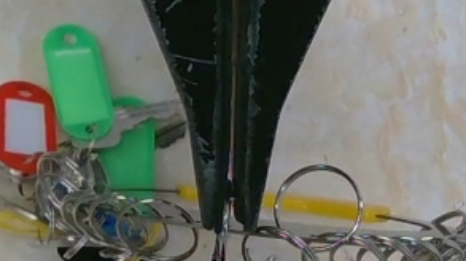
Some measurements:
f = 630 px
To push the green-tagged key at pixel [73, 59] off the farther of the photo's left and right edges, which side of it do I poke, left or right?
(a) right (b) left
b
If a pan meant to centre the red tag at pixel [24, 107] went the wrong way, which edge of the view would the red tag at pixel [24, 107] drift toward, left or right?
(a) left (b) right
a
